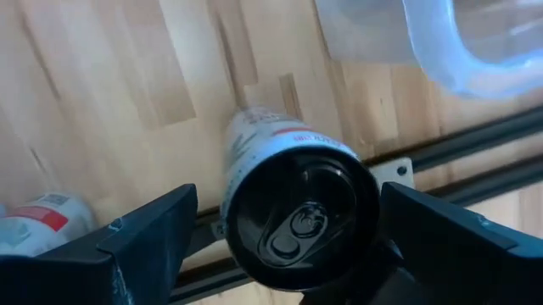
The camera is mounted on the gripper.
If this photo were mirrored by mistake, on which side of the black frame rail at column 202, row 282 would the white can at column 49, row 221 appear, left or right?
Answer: right
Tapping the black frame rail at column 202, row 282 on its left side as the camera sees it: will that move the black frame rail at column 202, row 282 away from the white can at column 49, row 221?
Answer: yes
